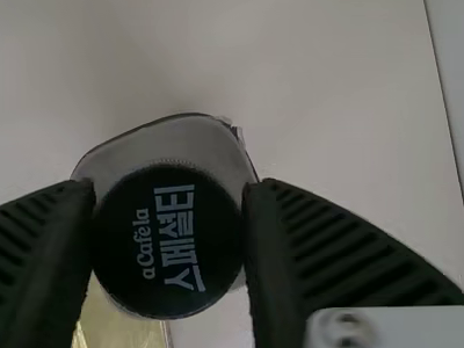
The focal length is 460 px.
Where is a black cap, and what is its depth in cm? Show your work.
Position in the image: (167, 236)
Opposite edges: (167, 165), (167, 318)
Span in pixels = 318 − 165 = 153 px
True span ≈ 3.5 cm
Distance from the camera = focal length × true span ÷ span in pixels = 460 × 3.5 ÷ 153 = 10.5 cm
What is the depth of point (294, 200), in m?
0.105
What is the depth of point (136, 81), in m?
0.273
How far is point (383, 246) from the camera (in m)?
0.086
